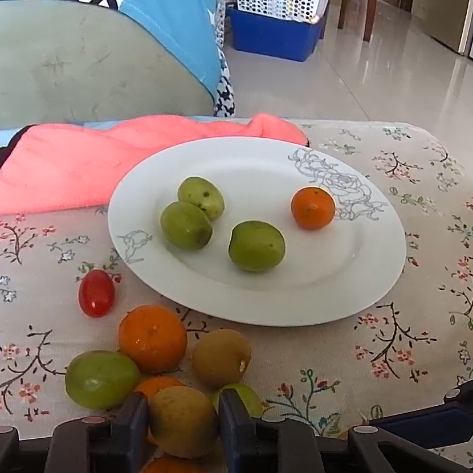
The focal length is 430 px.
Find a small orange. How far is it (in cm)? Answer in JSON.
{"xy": [312, 208], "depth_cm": 26.5}
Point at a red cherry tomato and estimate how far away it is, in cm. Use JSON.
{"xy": [97, 293], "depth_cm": 22.9}
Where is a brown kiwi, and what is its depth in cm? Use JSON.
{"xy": [182, 421], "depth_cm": 14.5}
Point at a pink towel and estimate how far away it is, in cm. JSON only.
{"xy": [101, 168], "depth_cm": 31.0}
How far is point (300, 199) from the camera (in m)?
0.268
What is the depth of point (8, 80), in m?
0.397
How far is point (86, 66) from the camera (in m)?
0.391
